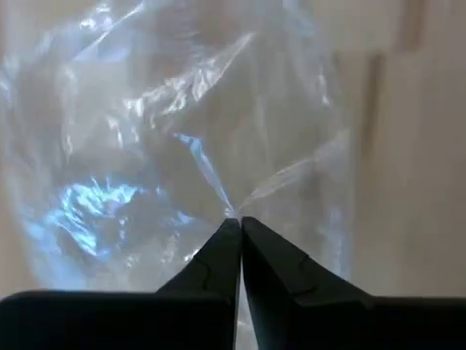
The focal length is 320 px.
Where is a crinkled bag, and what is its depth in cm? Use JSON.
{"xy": [173, 122], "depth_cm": 16.9}
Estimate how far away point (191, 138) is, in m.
0.168
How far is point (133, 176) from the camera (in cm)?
17.6
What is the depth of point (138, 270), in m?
0.183
